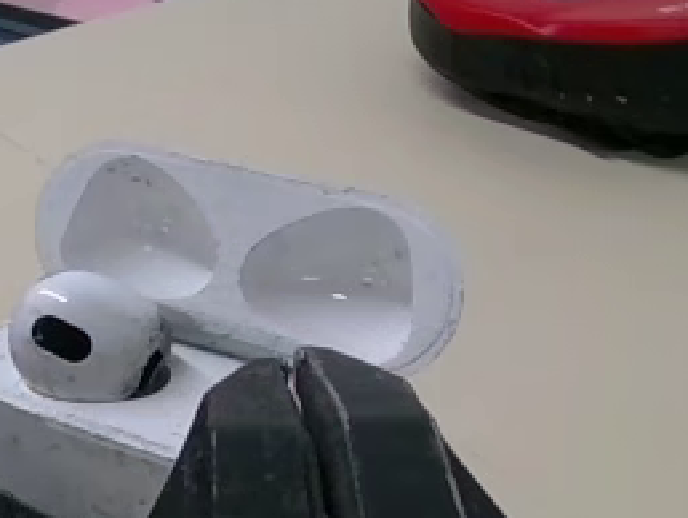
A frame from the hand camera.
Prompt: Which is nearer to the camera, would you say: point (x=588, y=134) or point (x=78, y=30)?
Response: Point (x=588, y=134)

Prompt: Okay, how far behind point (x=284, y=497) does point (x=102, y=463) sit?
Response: 4.8cm

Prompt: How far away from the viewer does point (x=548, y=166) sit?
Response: 54.5cm

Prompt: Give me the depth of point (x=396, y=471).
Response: 7.3cm

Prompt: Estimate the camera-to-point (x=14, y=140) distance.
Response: 59.4cm

